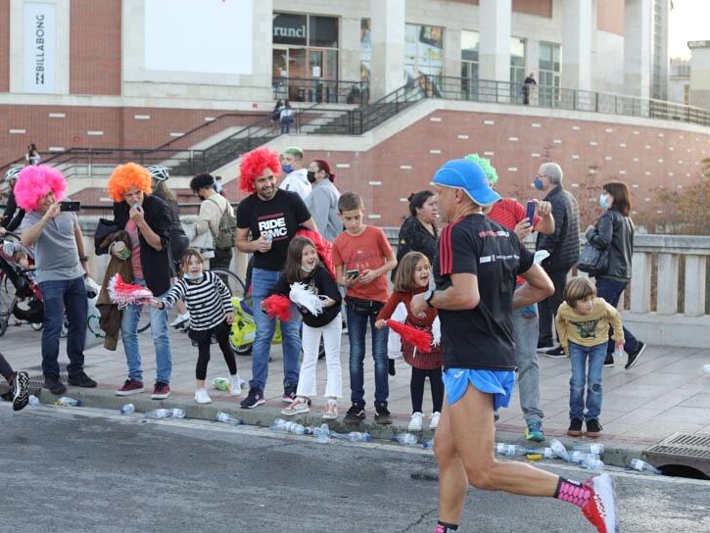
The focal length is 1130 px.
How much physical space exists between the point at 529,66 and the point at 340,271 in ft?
133

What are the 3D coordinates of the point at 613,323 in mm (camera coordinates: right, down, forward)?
(2054, 455, 9029)

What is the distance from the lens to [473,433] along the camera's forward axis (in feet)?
18.3

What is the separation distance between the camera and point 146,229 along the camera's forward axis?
10.3m

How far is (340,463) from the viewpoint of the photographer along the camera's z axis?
324 inches

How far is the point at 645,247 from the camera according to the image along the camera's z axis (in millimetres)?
14107

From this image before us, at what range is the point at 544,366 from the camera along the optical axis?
1237 centimetres

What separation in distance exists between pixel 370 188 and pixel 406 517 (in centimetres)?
2992

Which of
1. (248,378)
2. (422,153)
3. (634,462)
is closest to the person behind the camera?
(634,462)

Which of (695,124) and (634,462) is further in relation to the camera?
(695,124)

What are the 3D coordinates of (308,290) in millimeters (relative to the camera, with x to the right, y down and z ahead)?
(-391, 204, 9596)

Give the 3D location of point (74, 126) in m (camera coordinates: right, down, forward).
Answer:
(-8.90, -4.44, 35.76)

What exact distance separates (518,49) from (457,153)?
11.5 meters

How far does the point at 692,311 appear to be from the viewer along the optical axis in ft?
45.0

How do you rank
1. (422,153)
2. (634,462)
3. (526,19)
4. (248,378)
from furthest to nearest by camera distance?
(526,19)
(422,153)
(248,378)
(634,462)

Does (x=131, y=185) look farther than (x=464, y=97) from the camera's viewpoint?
No

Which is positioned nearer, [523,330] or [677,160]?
[523,330]

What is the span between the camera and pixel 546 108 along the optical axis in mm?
41833

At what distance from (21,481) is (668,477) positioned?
442 centimetres

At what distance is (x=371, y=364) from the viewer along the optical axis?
40.9 ft

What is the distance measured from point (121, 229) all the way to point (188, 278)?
0.86m

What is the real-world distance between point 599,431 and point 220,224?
673 cm

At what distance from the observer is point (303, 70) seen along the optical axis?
41.6m
